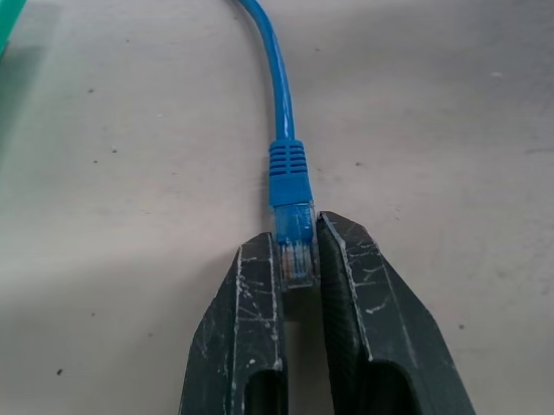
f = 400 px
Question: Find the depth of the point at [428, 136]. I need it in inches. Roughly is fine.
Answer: About 5 in.

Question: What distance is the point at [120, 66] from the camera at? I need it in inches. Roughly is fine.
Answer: About 6 in.

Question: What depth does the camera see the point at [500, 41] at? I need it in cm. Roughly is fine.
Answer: About 14 cm.

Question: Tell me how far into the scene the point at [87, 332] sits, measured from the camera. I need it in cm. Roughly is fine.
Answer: About 9 cm.

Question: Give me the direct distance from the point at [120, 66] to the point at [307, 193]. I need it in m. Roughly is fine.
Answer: About 0.09 m.

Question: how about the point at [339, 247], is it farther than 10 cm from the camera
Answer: No.

